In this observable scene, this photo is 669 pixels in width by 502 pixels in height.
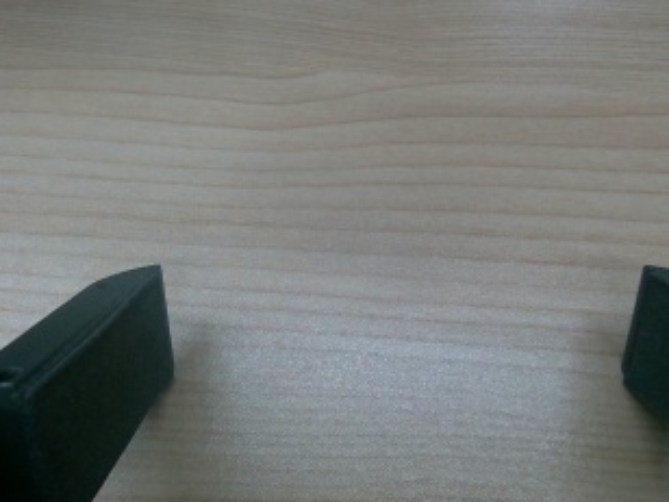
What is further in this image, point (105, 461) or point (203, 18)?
point (203, 18)

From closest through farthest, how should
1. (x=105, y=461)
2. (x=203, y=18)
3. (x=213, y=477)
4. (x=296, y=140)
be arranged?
(x=105, y=461) < (x=213, y=477) < (x=296, y=140) < (x=203, y=18)

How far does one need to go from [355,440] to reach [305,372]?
0.054 feet

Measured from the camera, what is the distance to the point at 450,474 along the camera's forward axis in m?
0.087

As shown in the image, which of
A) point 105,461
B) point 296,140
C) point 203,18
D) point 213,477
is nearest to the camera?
point 105,461

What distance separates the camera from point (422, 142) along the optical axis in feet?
0.394

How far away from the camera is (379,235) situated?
10.9 cm

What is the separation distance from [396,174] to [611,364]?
0.063 metres

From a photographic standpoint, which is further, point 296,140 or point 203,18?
point 203,18

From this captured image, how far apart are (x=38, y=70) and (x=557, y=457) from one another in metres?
0.163

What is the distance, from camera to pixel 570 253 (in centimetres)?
10.5

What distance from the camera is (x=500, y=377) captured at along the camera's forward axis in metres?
0.094

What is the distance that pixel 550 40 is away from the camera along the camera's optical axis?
134 millimetres

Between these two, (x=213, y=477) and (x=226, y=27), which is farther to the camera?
(x=226, y=27)

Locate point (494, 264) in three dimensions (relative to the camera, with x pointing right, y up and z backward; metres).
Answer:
(0.036, -0.003, -0.105)

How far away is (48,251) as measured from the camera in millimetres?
111

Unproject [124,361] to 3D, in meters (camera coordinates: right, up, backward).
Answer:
(-0.030, -0.016, -0.070)

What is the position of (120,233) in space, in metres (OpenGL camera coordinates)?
(-0.050, 0.004, -0.112)

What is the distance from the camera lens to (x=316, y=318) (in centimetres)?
10.1

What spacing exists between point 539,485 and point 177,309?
0.080 meters

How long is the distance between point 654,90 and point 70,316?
0.482 feet

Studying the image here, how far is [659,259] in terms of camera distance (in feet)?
0.339

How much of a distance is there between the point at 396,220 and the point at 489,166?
2.8 cm
